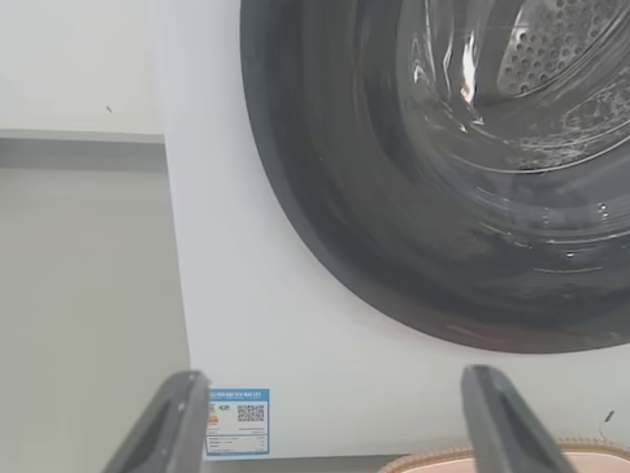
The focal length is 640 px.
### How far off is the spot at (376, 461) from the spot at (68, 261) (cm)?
58.5

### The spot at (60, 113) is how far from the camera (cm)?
116.6

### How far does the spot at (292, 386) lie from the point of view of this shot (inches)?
23.6

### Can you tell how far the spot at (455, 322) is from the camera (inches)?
20.1

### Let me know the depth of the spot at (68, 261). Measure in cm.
100.7

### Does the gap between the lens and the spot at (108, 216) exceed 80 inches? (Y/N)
N

